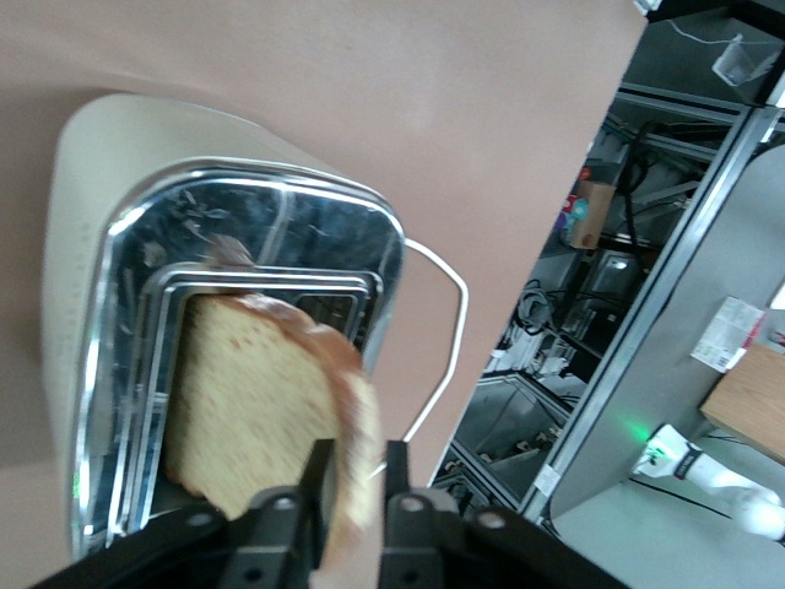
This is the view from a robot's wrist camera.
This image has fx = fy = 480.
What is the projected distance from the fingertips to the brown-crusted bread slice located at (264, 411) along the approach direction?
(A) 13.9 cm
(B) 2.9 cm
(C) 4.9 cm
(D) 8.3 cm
(B)
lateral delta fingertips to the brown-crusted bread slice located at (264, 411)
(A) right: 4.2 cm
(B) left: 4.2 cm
(B)
